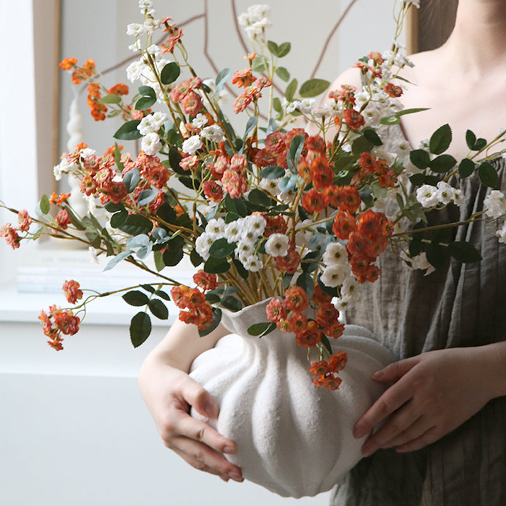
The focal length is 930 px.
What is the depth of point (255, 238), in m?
0.933
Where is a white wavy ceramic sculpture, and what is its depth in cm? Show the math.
Pixel: (289, 404)
Edge pixels: (219, 341), (353, 465)
Size in the image = √((353 − 219)² + (465 − 341)²) = 183 px
True size ≈ 22.0 cm
Depth = focal length × true size / size in the image = 930 × 22.0 / 183 = 111.8 cm
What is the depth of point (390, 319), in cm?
136.2
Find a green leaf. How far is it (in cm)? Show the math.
Pixel: (140, 328)
Edge pixels: (136, 347), (143, 312)
Size in the image = √((143 − 136)² + (347 − 312)²) = 36 px
True size ≈ 4.1 cm
Depth = focal length × true size / size in the image = 930 × 4.1 / 36 = 105.9 cm
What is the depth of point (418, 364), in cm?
116.4
